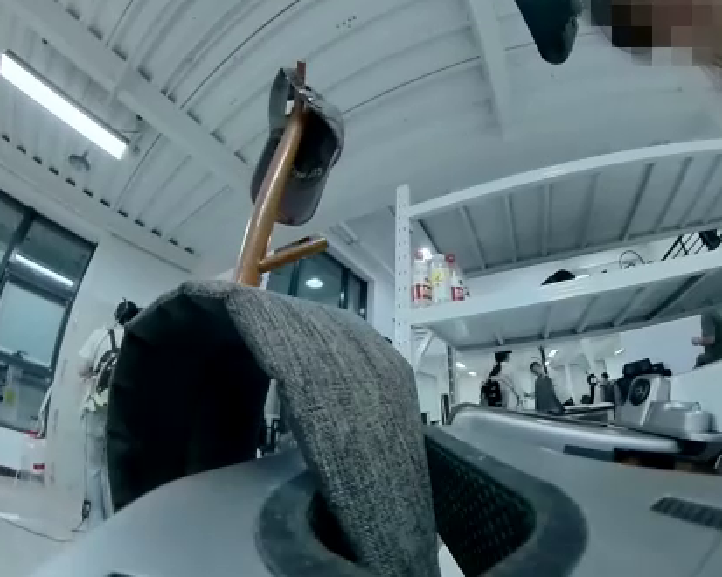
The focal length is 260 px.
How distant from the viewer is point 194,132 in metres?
1.69

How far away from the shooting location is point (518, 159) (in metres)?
1.69

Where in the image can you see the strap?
(350,432)

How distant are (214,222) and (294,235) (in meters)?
1.05

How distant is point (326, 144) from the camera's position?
1.442 feet

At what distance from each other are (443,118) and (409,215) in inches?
44.55

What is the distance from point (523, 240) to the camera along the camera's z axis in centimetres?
105.6

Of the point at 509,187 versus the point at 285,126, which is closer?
the point at 285,126

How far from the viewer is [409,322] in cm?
76.6

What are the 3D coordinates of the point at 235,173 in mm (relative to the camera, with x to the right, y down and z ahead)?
(-1034, -917, 2020)

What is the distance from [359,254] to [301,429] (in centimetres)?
619.2

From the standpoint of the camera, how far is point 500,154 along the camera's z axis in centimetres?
169.5

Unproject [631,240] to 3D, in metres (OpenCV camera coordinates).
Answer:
(1.307, -0.260, 0.876)

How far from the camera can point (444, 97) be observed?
1.43m

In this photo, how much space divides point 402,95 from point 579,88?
3.795ft

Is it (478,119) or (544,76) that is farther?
(478,119)

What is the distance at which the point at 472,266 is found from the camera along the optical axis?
1.30 m
